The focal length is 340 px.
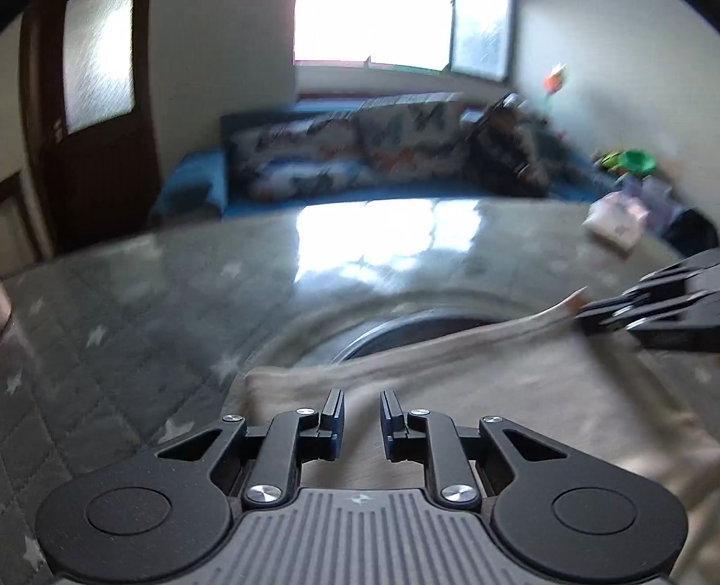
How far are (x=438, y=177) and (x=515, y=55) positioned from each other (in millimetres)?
1974

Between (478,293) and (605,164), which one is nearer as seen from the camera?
(478,293)

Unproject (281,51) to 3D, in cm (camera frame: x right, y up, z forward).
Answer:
(-41.7, 136.1, 128.1)

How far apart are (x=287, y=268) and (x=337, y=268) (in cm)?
4.7

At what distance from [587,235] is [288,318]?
45.9 cm

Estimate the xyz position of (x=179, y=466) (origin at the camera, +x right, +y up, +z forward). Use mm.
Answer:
(-42, -35, 64)

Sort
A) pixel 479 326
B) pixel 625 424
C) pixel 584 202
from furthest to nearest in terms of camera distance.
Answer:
pixel 584 202 → pixel 479 326 → pixel 625 424

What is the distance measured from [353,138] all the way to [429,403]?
1.589 metres

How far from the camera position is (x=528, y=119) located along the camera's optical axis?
181.9 cm

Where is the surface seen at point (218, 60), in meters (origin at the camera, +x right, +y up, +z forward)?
(-0.716, 1.277, 1.183)

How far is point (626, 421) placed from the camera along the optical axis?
6.87 inches

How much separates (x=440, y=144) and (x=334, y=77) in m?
1.027

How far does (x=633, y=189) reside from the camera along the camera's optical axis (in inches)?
55.37

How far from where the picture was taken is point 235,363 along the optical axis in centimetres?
21.1

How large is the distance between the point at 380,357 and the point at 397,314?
0.049 meters

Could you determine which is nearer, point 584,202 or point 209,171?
point 209,171

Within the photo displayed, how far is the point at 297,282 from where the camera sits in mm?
285

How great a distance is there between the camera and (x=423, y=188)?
4.897 feet

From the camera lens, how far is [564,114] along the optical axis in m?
1.928

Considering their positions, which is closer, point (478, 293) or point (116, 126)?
point (478, 293)

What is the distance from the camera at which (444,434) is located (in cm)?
8.8

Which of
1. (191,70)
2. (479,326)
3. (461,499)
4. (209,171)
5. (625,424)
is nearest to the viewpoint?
(461,499)

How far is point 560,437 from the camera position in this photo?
0.562 feet
